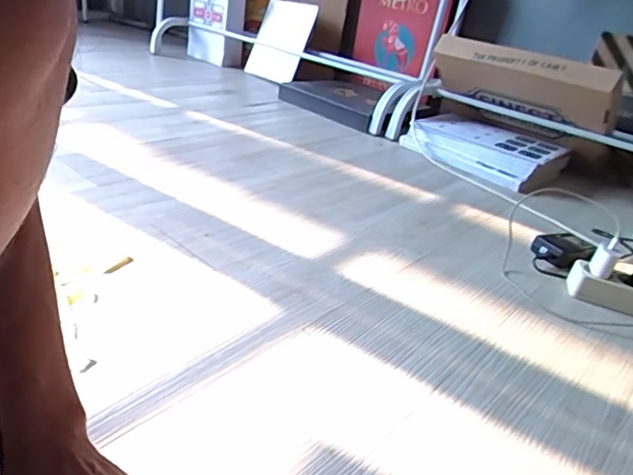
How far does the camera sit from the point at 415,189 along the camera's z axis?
3.501 feet

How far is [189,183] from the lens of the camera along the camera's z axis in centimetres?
100.6

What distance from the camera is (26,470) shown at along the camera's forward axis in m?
0.30

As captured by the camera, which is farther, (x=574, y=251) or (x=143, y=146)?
(x=143, y=146)

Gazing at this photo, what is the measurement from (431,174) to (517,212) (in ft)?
0.79

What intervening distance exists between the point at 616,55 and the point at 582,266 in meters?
0.65

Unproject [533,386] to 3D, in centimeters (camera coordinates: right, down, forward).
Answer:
(24.2, 16.8, 59.0)

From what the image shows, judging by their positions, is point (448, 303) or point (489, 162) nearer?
point (448, 303)

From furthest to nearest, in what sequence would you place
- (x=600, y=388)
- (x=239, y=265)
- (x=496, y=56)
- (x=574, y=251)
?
(x=496, y=56)
(x=574, y=251)
(x=239, y=265)
(x=600, y=388)

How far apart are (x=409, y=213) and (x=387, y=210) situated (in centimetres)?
4.4

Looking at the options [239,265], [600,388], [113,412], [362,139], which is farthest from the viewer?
[362,139]

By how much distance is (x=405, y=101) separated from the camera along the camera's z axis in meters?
1.43

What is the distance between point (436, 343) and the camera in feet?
2.05

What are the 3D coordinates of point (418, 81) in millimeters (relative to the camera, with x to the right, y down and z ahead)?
(276, -428, 1412)

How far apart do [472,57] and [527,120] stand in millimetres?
202

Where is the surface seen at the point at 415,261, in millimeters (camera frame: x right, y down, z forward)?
(154, 38, 806)

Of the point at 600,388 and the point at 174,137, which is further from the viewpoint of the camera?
the point at 174,137

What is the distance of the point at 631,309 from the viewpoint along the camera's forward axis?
2.468 ft

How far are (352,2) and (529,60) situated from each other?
94.7cm

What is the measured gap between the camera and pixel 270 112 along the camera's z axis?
1.54 meters

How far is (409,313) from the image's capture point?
677 mm

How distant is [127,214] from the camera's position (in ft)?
2.61

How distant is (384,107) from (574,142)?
495 mm
